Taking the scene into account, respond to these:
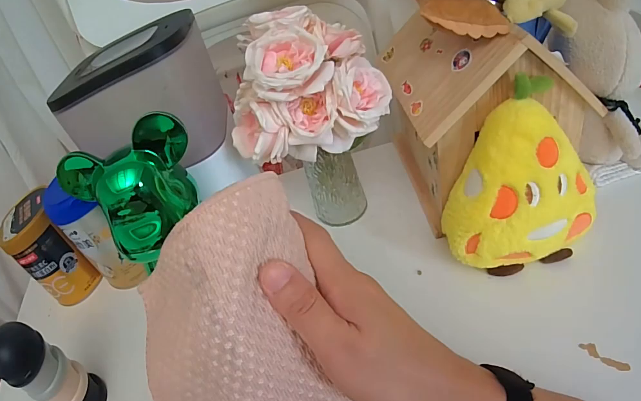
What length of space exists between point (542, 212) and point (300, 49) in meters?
0.296

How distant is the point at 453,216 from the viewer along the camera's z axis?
407mm

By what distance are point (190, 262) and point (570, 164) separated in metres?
0.373

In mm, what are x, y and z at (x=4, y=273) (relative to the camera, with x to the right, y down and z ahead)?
(-964, 184, 912)

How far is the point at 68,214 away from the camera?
1.532 ft

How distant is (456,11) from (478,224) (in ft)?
0.710

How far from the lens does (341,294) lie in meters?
0.211

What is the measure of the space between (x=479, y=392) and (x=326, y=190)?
35.4 centimetres

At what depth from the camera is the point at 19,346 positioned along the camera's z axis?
13.05 inches

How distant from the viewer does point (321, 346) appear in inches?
7.45

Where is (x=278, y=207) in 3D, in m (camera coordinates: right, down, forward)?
(-0.024, 0.004, 0.223)

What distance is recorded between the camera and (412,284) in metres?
0.460

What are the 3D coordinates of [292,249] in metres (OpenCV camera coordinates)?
(-0.016, 0.027, 0.222)

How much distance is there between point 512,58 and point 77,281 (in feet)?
2.206

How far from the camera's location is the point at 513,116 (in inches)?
13.72

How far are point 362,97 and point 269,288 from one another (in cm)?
27.4

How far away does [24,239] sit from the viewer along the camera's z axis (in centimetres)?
47.1

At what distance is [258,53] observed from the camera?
0.383m
